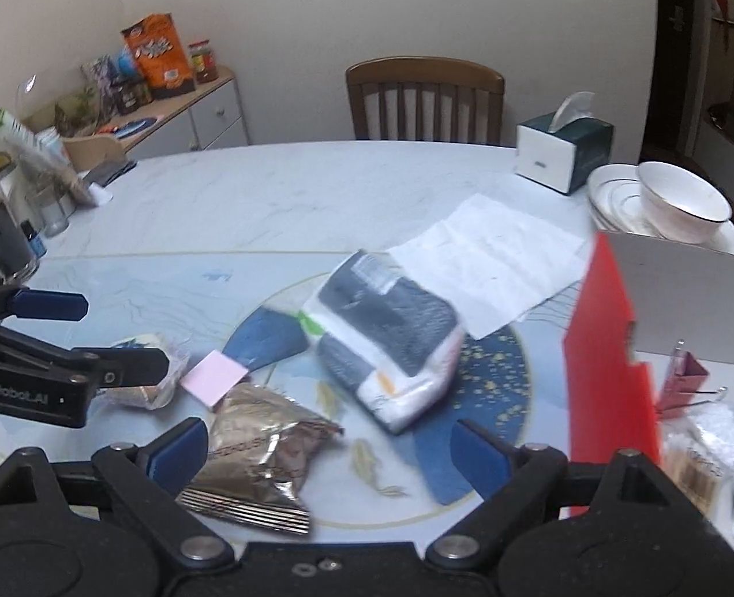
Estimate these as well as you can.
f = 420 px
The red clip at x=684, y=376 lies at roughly 23 cm from the camera.
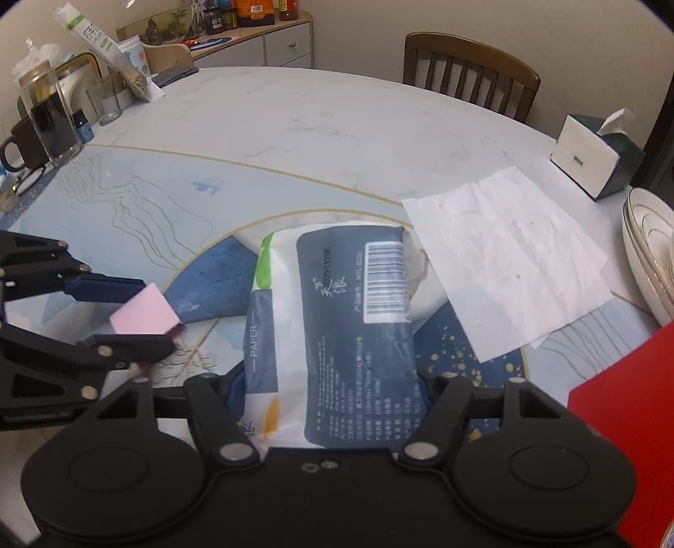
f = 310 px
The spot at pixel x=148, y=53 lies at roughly 51 cm from the camera.
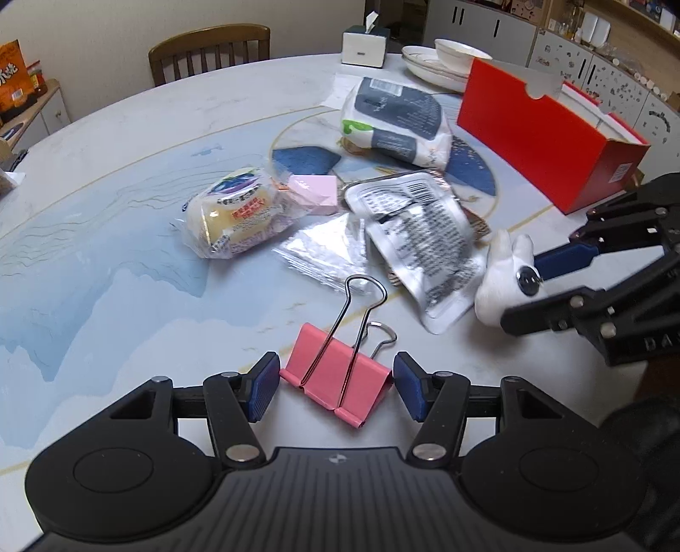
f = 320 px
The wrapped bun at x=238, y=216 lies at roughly 20 cm from the camera.
